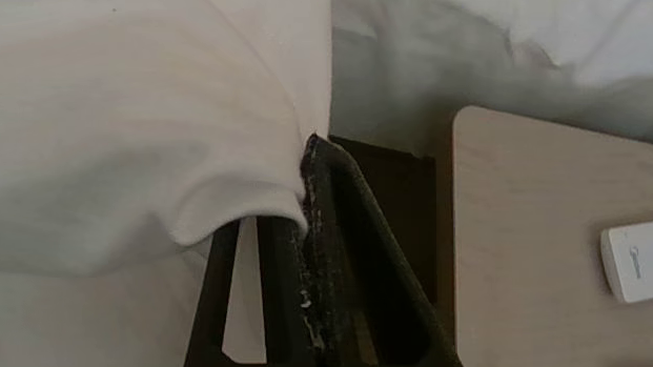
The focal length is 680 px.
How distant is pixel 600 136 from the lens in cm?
52.1

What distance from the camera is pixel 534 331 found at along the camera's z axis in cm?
44.8

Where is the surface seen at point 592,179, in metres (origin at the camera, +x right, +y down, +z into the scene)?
(0.185, -0.003, 0.504)

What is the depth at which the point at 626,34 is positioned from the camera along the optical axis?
475 mm

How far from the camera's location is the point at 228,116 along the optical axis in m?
0.122

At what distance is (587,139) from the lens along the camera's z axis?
1.680 feet

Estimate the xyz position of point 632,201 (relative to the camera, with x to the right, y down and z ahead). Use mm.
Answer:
(217, 13, 515)

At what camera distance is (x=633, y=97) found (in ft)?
1.688

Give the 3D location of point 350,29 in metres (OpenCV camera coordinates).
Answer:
(0.014, -0.099, 0.442)

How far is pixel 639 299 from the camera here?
1.552 ft

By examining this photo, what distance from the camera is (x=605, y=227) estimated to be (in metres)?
0.496

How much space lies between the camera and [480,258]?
0.443 metres
